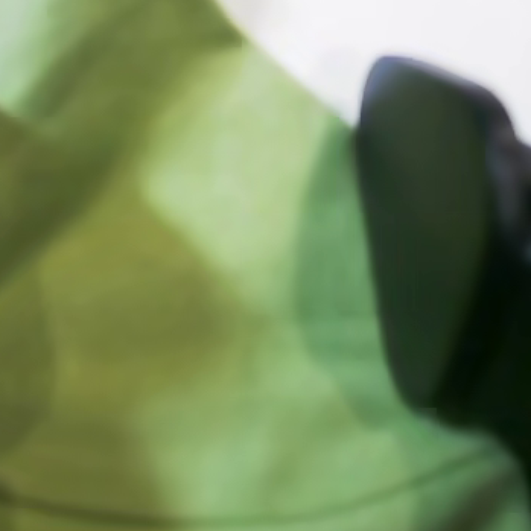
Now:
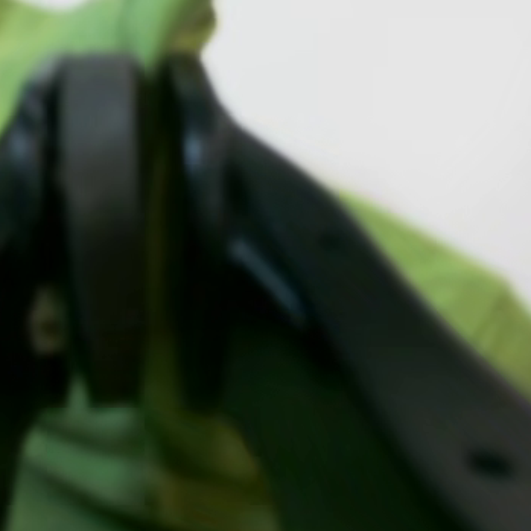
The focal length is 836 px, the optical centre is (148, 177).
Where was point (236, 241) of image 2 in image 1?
on the gripper
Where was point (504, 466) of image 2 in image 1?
on the gripper
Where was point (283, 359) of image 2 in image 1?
on the gripper
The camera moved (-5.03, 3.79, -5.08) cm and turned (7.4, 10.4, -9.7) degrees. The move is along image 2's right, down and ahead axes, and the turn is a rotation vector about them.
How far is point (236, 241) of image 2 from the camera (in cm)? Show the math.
In image 1: it moves with the camera, so can't triangulate
Depth ≈ 8.9 cm
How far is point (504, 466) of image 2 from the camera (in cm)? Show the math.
In image 1: it moves with the camera, so can't triangulate
Depth ≈ 5.7 cm
